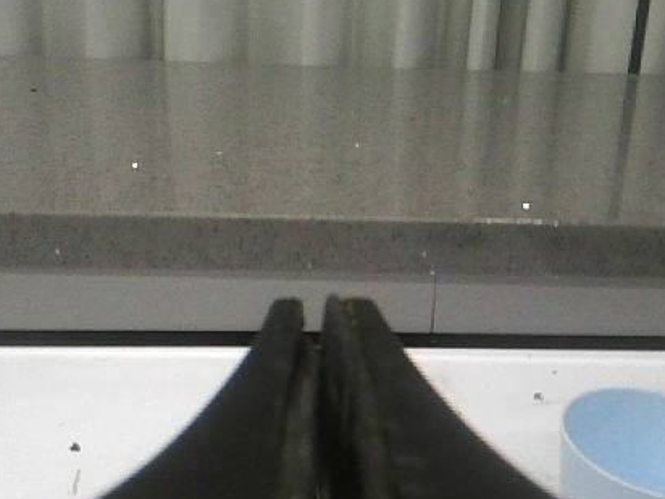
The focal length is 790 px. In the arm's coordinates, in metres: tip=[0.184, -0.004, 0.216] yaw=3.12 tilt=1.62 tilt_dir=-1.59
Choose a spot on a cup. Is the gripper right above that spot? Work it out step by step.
Cup: pixel (657, 469)
Where the gripper would land: below the picture
Error right in the picture ≈ 0.161 m
Error up in the picture ≈ 0.204 m
Picture right, in the arm's axes = (cos(yaw), sin(yaw)) = (cos(3.12), sin(3.12)) = (-1.000, 0.022)
Picture up, in the arm's axes = (-sin(yaw), cos(yaw)) = (-0.022, -1.000)
Move = error right × picture right + error up × picture up = 0.161 × (-1.000, 0.022) + 0.204 × (-0.022, -1.000) = (-0.165, -0.200) m
New position = tip + move = (0.184, -0.004) + (-0.165, -0.200) = (0.019, -0.204) m
Length of the move = √((-0.165)² + (-0.200)²) = 0.259 m
Lined up (within 0.02 m)? 0.259 ≥ 0.02, so no
